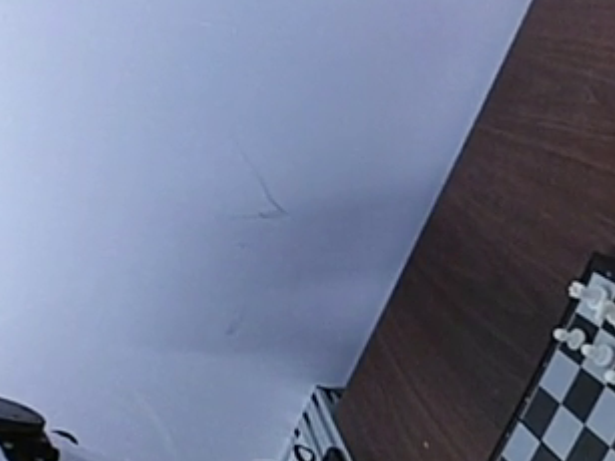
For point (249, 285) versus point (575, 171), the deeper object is point (249, 285).
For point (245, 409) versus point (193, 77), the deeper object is point (245, 409).
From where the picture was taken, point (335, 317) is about 85.9 cm away.
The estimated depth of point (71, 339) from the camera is 79.4 cm.
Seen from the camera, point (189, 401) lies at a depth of 85.3 cm.
